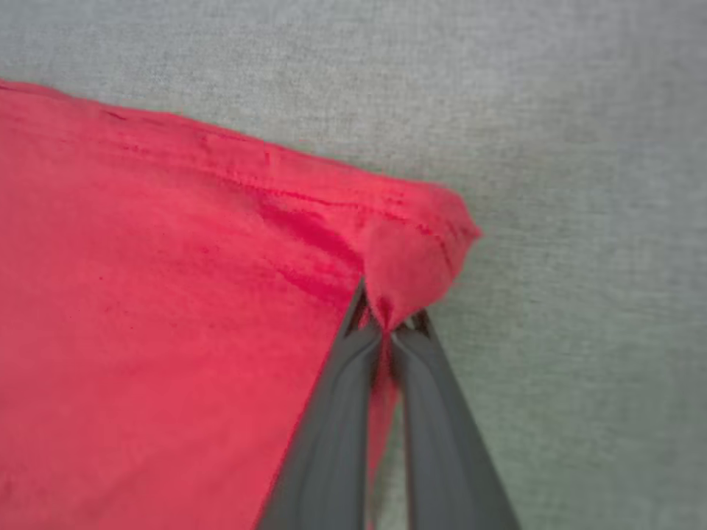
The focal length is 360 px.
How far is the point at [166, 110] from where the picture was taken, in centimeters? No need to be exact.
16 cm.
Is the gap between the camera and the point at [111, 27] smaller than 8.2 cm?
No.
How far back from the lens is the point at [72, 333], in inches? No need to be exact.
6 in.
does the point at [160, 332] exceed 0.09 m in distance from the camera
Yes.
